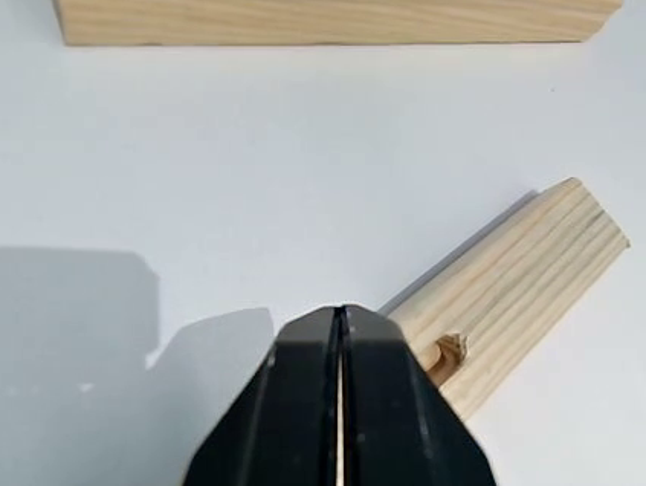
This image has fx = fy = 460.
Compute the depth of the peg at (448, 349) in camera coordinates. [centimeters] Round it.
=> The peg at (448, 349) sits about 13 centimeters away.
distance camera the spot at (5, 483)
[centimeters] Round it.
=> Its depth is about 10 centimeters.
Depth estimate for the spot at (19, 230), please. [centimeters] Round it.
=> 12 centimeters, roughly.
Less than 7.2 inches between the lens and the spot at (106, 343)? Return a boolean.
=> True
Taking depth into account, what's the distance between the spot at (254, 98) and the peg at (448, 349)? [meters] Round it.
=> Somewhere around 0.10 meters.
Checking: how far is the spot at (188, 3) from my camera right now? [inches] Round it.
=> Estimated at 6 inches.
